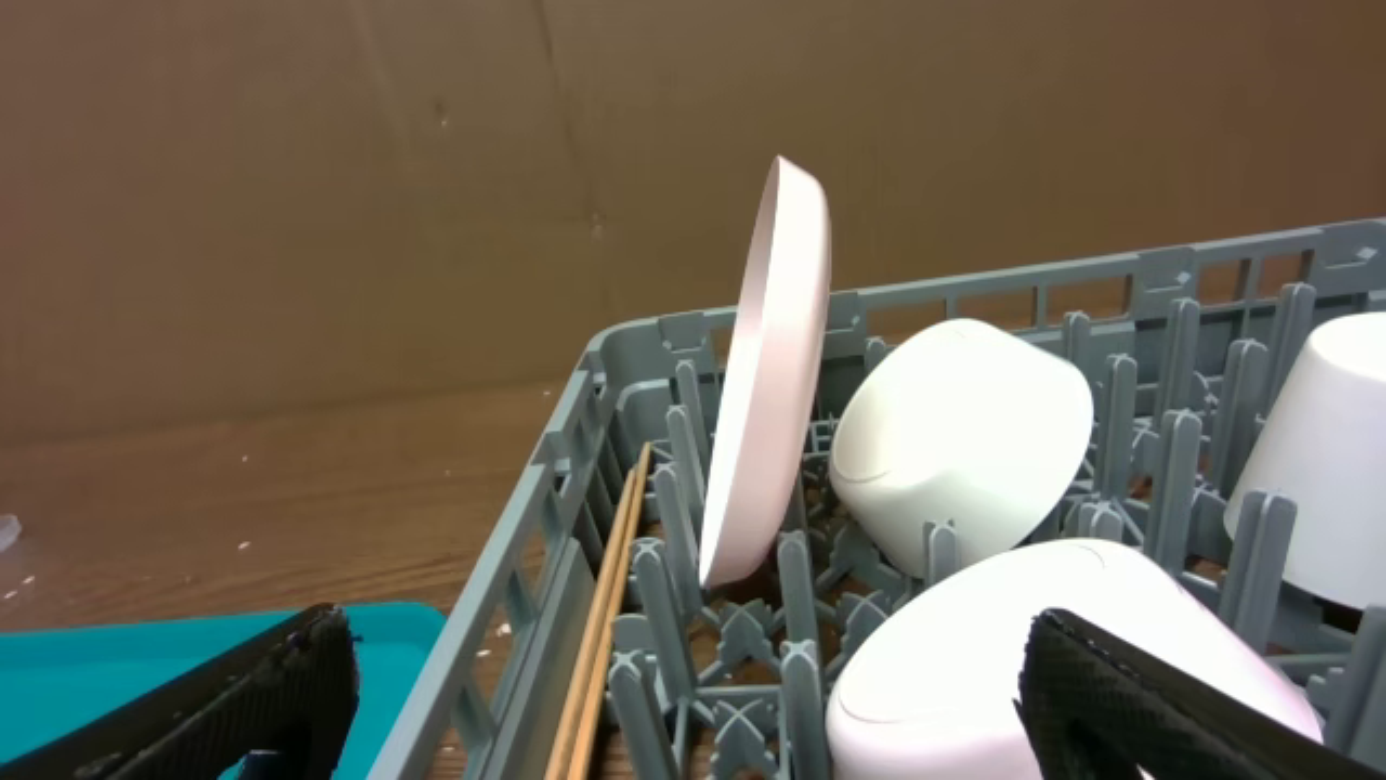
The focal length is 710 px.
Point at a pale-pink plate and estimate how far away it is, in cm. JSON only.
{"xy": [782, 306], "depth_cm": 22.2}
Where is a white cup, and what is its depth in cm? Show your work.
Position in the image: (1315, 464)
Edge pixels: (1304, 345), (1304, 588)
Size in the image = 588 - 345 = 243 px
True size: about 8.5 cm
Depth = focal length * true size / size in the image = 710 * 8.5 / 243 = 24.8 cm
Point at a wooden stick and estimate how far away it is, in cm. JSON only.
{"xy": [622, 523], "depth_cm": 38.5}
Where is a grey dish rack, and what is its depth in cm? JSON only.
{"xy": [1181, 358], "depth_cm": 37.1}
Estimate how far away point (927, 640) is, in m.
0.195
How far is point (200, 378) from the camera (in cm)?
70.2
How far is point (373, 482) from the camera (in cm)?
54.6
